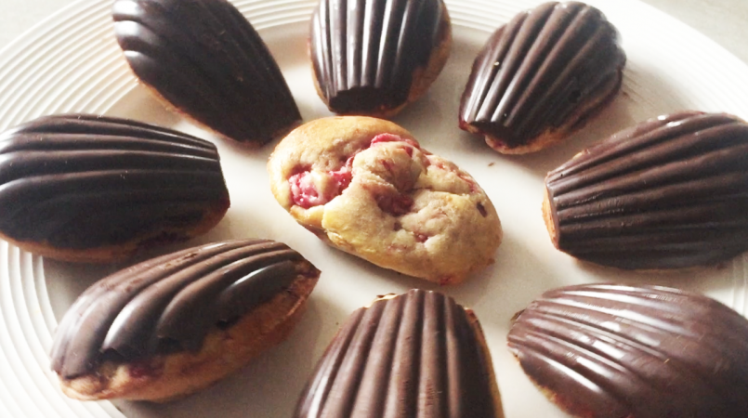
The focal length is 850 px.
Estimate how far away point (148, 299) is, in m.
0.21
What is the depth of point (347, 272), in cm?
25.7
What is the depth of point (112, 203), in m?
0.24
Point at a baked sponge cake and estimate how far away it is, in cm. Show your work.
Position in the image: (179, 320)
Edges: (53, 369), (315, 268)
Size in the image = sqrt((315 - 53)**2 + (369 - 268)**2) = 281 px
Actual size ~ 7.0 cm
Depth = focal length * actual size / size in the image = 850 * 7.0 / 281 = 21.2 cm
